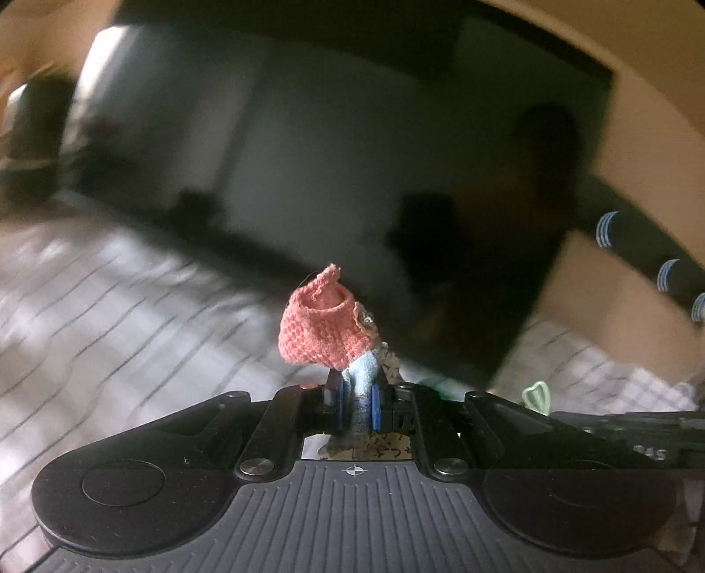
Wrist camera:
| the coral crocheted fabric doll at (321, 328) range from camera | 12.1 centimeters. |
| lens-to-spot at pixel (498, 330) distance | 32.4 centimeters. |
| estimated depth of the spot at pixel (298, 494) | 5.3 centimeters. |
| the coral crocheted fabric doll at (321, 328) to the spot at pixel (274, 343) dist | 29.7 centimeters. |
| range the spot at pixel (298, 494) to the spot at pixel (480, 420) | 5.0 centimeters. |
